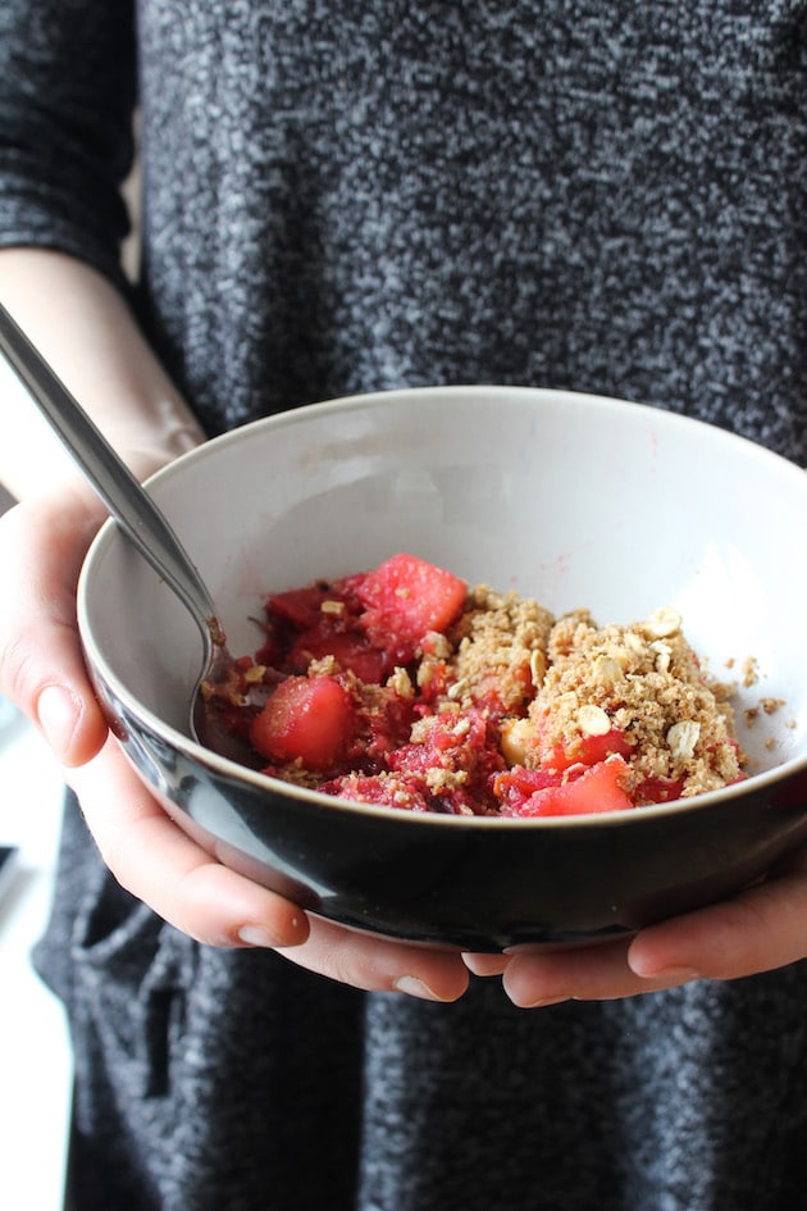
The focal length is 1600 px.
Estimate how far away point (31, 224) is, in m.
0.481
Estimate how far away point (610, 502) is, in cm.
41.8
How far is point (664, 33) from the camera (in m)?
0.413
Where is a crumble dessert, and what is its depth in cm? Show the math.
Pixel: (475, 700)
Endpoints: (206, 688), (733, 731)
Size in the image = sqrt((733 - 206)^2 + (731 - 688)^2) = 529 px
True size ≈ 12.0 cm
Depth = focal length * true size / size in the image = 1600 * 12.0 / 529 = 36.3 cm
